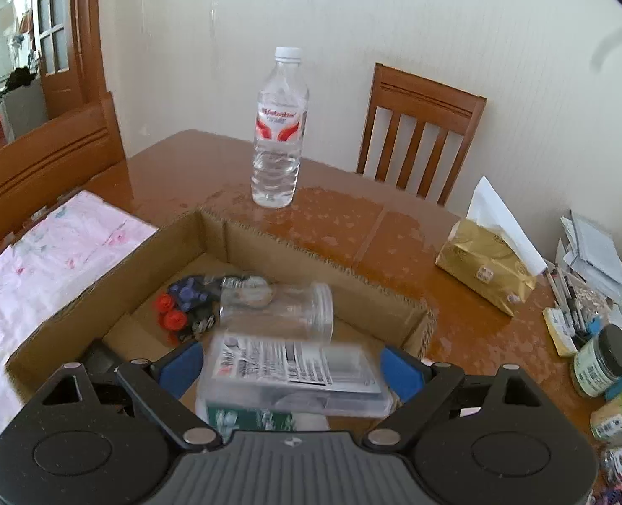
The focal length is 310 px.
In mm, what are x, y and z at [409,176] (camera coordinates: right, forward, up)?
(359, 1080, 281)

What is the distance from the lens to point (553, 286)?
386 mm

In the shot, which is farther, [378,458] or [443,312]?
[443,312]

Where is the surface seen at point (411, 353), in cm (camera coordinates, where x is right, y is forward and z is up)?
(8.1, 23.1, -7.9)

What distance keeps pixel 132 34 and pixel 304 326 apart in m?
1.884

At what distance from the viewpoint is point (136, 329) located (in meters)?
0.253

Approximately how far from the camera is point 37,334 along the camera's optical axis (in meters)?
0.166

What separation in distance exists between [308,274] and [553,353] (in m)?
0.342

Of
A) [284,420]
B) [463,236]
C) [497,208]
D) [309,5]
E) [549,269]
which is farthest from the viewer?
[309,5]

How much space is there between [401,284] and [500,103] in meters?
0.890

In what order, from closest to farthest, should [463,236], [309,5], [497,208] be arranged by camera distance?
[497,208] → [463,236] → [309,5]

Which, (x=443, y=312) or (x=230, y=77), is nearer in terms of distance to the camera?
(x=443, y=312)

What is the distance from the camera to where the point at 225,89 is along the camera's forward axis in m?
1.245

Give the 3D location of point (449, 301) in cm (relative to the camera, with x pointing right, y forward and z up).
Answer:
(16.9, 35.0, -5.8)

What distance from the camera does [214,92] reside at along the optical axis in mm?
1279

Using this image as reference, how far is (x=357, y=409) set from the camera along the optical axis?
0.127 m

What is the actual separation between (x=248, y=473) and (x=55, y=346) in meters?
0.249

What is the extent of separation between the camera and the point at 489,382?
0.080 m

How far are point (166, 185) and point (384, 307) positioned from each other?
391 mm

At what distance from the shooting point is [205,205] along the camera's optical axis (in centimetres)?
42.7

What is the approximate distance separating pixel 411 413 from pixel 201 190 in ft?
1.496

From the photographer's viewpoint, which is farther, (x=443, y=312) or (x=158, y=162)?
(x=158, y=162)

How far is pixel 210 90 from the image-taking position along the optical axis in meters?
1.279
